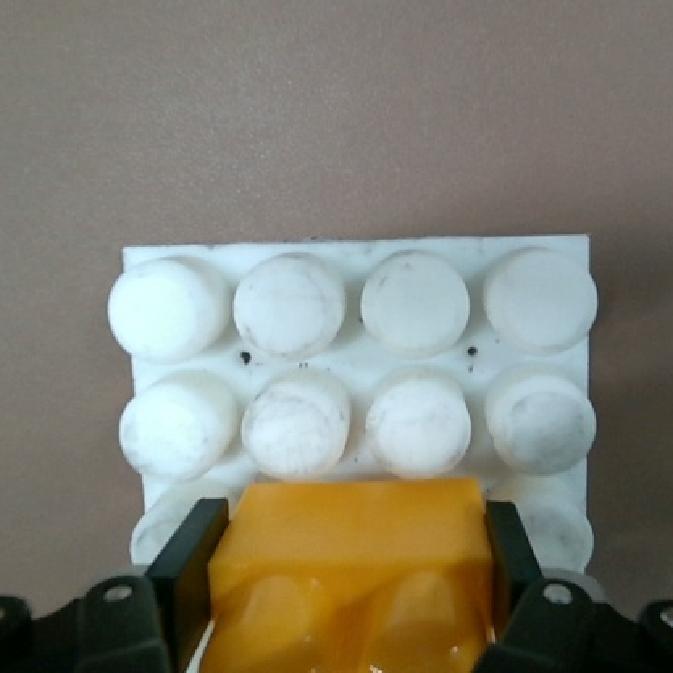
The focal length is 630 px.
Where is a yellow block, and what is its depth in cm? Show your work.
Location: (342, 576)
Opposite edges: (210, 576), (491, 576)
Span in pixels = 491 - 210 = 281 px
Actual span ≈ 5.9 cm
Depth = focal length * actual span / span in pixels = 630 * 5.9 / 281 = 13.2 cm
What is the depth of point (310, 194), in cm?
17.4
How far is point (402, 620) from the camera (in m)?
0.121
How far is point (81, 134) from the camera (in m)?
0.171
